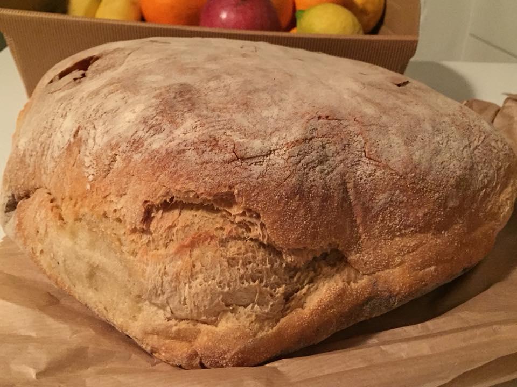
Depth to the lemon at (328, 20), please.
=> 838 millimetres
Estimate the camera's range to point (290, 301).
=> 616 millimetres
What is the direct line distance between point (290, 301) and the lemon at (328, 20)?
=> 364 millimetres
Could you estimate how far point (12, 288) is from the camera?
=> 649 millimetres
If I drew a straight line from point (103, 172) to point (12, 288), how long would it be?
=> 138 millimetres
Depth estimate for point (479, 171), please.
=> 650 millimetres
Give me the range from the camera to point (103, 172).
=> 610 millimetres
